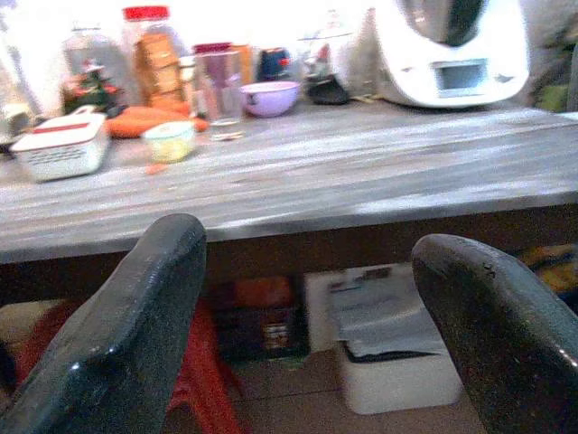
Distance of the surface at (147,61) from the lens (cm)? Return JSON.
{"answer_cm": 80.9}
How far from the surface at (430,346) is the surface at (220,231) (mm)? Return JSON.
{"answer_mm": 649}
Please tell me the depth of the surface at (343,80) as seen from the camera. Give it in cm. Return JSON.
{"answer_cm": 90.2}
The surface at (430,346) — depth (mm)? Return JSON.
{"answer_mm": 814}
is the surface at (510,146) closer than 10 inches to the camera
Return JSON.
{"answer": false}
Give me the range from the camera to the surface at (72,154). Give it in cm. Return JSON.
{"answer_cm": 50.9}
